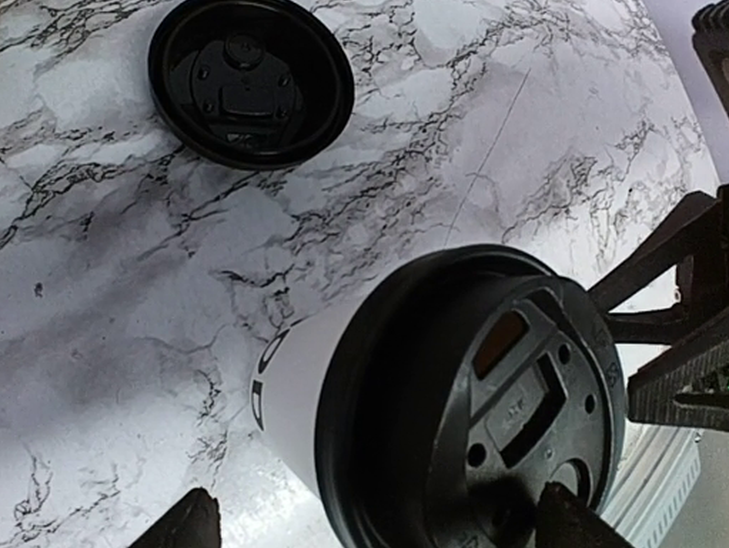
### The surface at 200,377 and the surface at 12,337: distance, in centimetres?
About 7.6 centimetres.

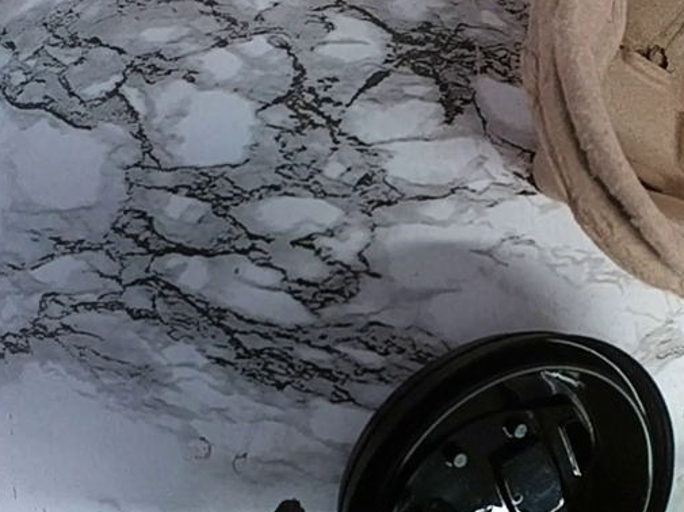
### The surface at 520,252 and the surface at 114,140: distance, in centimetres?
About 11.3 centimetres.

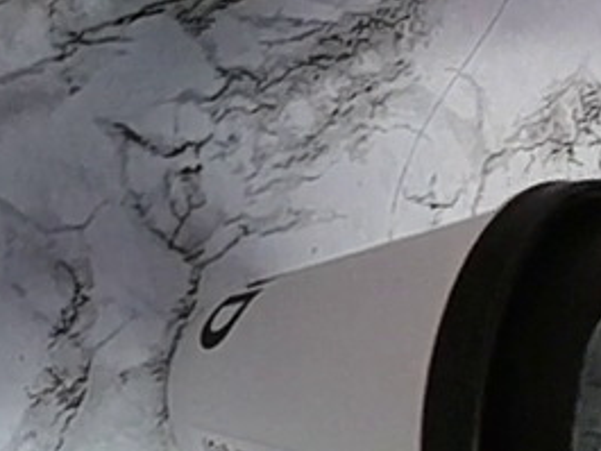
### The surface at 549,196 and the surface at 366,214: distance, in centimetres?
About 13.6 centimetres.

